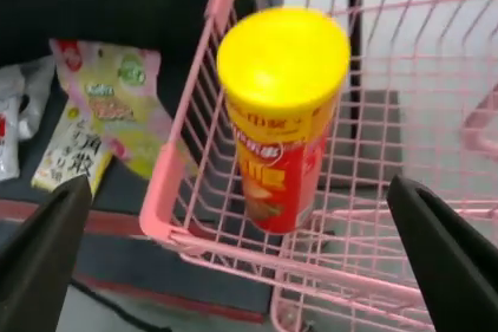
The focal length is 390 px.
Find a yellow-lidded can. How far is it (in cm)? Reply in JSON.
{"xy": [283, 56], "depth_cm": 20.3}
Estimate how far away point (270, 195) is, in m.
0.299
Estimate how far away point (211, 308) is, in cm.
92.1
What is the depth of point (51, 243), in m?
0.092
